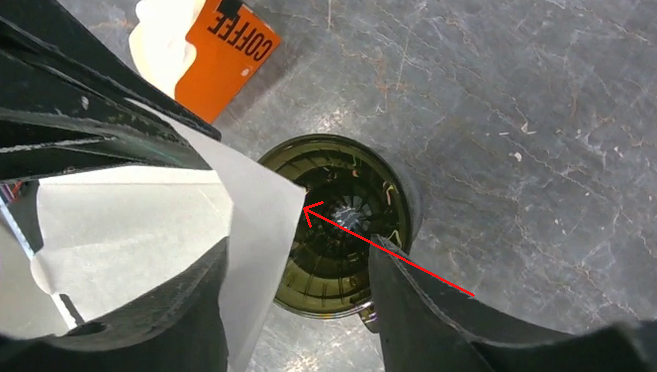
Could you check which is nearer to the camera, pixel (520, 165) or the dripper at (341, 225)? The dripper at (341, 225)
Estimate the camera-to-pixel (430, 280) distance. About 102 mm
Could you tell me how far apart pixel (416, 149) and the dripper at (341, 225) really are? About 123 mm
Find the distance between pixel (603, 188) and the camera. About 364 mm
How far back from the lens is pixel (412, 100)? About 400 mm
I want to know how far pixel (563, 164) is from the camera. About 371 mm
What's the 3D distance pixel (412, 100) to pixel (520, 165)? About 112 mm
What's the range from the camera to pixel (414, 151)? About 400 mm
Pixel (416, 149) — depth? About 400 mm
